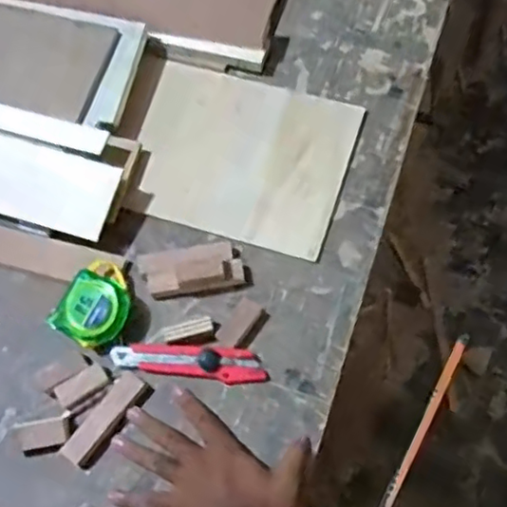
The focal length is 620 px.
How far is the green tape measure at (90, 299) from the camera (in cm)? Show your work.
Opposite edges: (120, 267), (73, 340)
Actual size ≈ 8.8 cm
Apparent size = √((120 - 73)² + (340 - 267)²) = 87 px
Depth = focal length · actual size / apparent size = 620 · 8.8 / 87 = 62.7 cm
